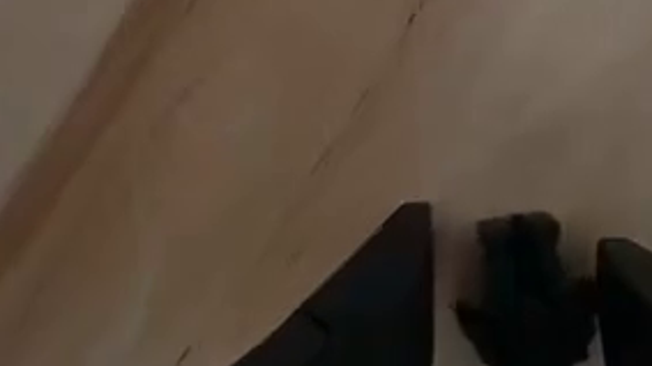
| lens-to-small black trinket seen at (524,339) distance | 105 millimeters. |
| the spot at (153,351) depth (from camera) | 115 millimeters. |
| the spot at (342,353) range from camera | 70 millimeters. |
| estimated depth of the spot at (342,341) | 72 millimeters. |
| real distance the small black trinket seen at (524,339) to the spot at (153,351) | 53 millimeters. |
